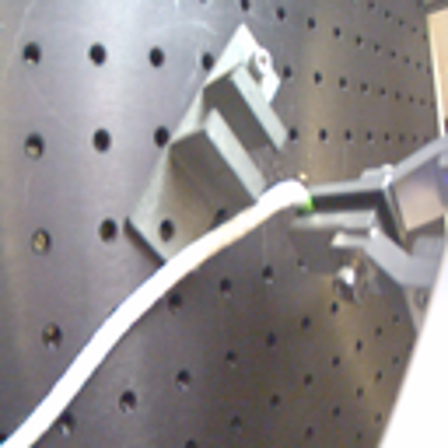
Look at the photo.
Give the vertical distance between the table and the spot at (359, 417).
0.0 in.

